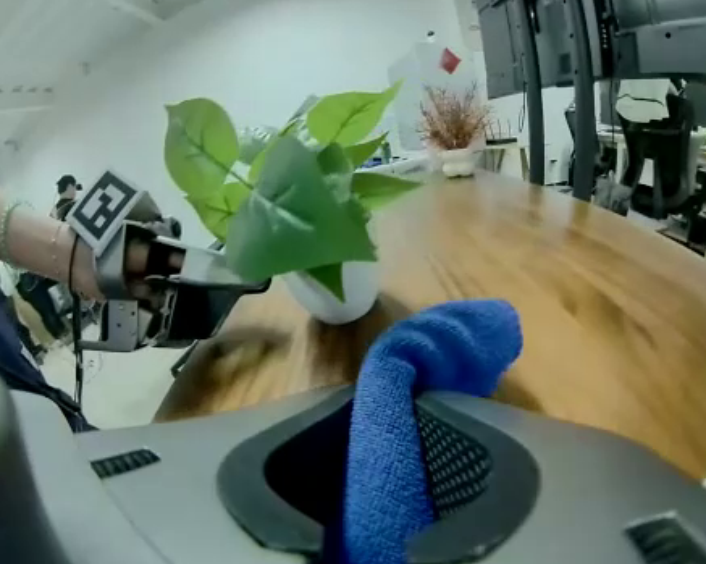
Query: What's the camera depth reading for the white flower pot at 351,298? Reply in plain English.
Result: Somewhere near 20.2 cm.
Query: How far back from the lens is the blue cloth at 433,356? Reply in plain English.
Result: 9.9 cm, roughly.
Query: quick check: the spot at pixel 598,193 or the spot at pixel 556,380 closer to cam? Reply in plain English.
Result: The spot at pixel 556,380 sits closer.
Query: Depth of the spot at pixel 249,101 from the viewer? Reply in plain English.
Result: I'd estimate 175.6 cm.
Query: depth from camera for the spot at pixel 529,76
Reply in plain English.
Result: Around 45.2 cm.
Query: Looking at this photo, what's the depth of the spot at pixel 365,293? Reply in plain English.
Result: About 20.9 cm.
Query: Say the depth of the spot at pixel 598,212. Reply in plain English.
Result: Depth: 26.0 cm.
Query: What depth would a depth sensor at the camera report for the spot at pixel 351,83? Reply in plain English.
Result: The spot at pixel 351,83 sits about 169.6 cm away.
